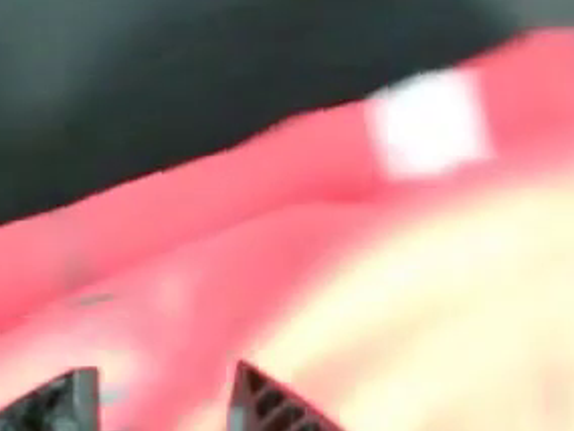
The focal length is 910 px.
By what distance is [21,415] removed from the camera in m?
0.110

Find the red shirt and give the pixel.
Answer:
(516, 326)

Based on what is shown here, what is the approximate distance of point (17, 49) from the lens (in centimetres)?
15.3

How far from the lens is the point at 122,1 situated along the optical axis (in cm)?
15.4

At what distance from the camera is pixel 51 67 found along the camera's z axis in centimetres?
15.4
